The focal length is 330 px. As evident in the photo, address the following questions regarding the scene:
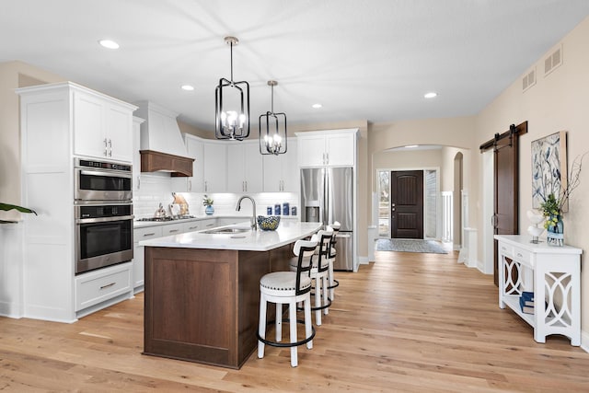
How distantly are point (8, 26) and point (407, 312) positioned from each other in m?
4.61

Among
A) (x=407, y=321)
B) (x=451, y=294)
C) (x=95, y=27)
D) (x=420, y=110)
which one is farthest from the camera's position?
(x=420, y=110)

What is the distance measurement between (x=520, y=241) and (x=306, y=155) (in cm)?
357

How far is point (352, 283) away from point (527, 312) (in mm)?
2232

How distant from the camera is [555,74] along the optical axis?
10.6ft

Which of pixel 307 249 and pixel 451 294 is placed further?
pixel 451 294

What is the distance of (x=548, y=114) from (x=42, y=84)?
539 cm

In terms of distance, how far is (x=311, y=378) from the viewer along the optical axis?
7.61 feet

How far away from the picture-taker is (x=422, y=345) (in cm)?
285

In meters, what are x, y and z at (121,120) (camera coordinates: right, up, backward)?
(-2.08, 0.92, -3.99)

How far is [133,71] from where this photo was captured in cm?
378

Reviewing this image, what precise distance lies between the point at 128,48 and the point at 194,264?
2216mm

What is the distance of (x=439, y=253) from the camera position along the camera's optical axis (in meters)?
7.38

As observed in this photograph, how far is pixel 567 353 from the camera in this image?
2.68 metres

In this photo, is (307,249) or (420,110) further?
(420,110)

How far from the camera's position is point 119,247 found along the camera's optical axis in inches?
155

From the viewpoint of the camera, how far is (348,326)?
3283 mm

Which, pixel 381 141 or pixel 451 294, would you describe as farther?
pixel 381 141

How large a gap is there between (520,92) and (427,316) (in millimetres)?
2894

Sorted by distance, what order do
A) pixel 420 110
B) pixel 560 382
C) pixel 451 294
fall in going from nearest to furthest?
1. pixel 560 382
2. pixel 451 294
3. pixel 420 110

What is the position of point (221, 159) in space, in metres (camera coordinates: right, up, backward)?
(-1.47, 0.74, -6.68)

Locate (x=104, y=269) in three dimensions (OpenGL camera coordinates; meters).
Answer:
(-2.15, -0.82, -3.76)

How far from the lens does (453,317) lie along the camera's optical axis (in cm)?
353
